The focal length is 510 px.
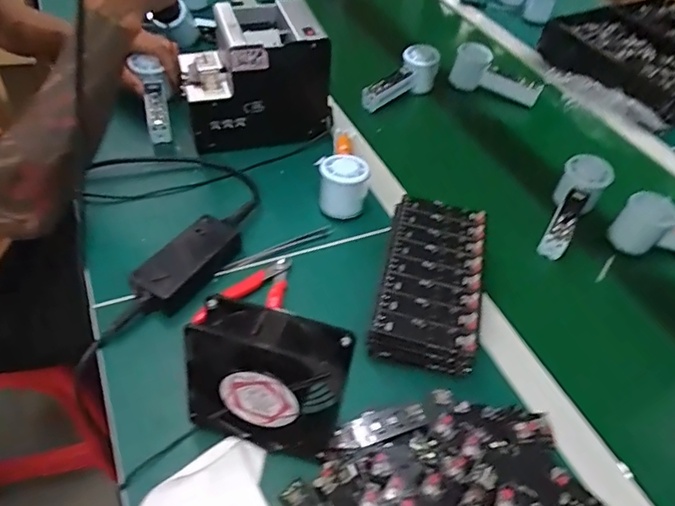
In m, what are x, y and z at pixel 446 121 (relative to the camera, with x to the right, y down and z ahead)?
(0.196, -0.237, 0.929)

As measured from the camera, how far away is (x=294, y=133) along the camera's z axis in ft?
2.309

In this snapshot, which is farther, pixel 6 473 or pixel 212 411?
pixel 6 473

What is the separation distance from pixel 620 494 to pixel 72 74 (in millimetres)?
642

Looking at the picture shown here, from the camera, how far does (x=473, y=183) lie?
1011 millimetres

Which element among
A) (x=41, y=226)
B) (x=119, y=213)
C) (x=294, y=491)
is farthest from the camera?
(x=119, y=213)

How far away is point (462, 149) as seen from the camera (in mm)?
972

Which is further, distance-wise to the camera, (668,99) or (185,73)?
(668,99)

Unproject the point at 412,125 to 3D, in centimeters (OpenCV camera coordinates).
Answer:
(13.5, -23.0, 92.4)

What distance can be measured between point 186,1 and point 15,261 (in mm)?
553

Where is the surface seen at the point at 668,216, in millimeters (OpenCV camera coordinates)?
(388, -43, 601)

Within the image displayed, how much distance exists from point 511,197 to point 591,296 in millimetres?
269

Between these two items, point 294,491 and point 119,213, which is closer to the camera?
point 294,491

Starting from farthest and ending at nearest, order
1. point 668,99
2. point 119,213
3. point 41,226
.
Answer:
point 668,99
point 119,213
point 41,226

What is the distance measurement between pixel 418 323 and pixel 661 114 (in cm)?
61.9

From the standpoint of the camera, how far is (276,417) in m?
0.394

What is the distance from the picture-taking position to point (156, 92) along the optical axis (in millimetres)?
728

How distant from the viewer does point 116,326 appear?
49.2 cm

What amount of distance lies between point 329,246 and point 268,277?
9.2 cm

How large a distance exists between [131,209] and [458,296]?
40.2 cm

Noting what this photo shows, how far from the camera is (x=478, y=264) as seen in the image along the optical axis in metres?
0.529

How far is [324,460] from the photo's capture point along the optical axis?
413 millimetres

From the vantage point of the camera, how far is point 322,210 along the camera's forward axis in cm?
62.7
